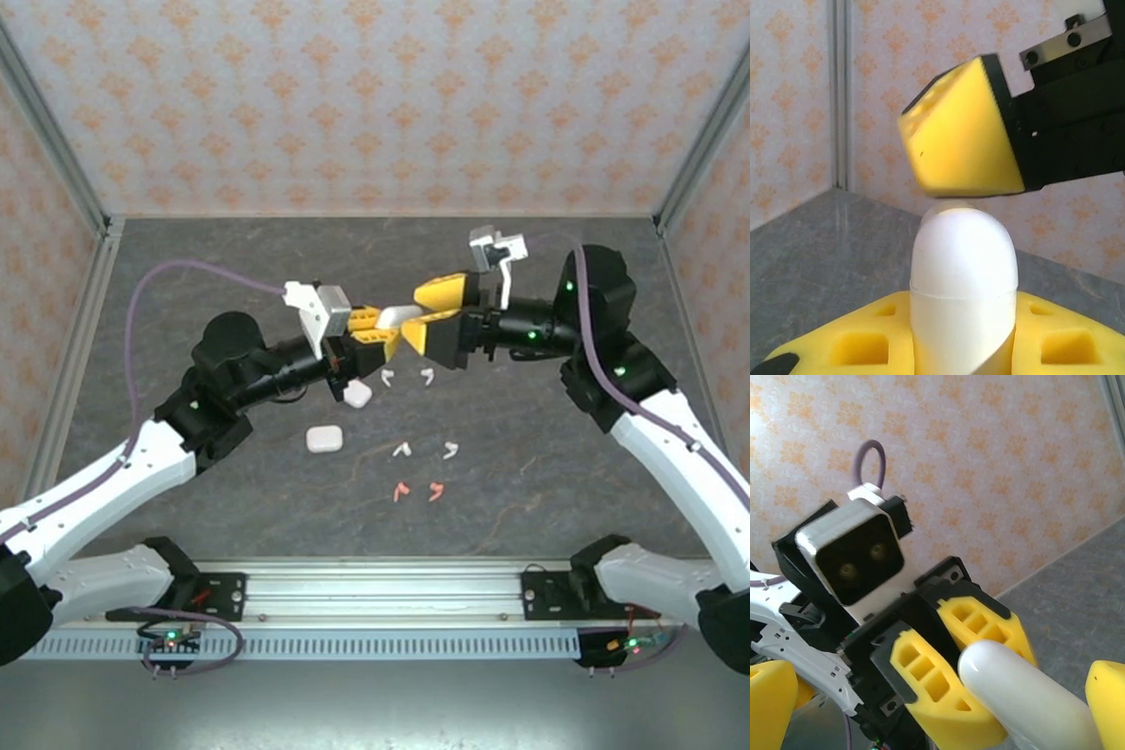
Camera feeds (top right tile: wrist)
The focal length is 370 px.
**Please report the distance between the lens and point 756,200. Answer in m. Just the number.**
0.725

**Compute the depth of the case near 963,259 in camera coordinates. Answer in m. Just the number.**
0.066

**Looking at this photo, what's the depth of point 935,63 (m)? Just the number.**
0.713

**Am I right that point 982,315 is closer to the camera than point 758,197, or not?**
yes

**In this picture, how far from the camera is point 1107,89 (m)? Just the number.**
0.142

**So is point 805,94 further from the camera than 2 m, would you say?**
no

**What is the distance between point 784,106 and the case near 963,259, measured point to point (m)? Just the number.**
0.736

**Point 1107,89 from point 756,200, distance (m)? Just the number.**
0.716

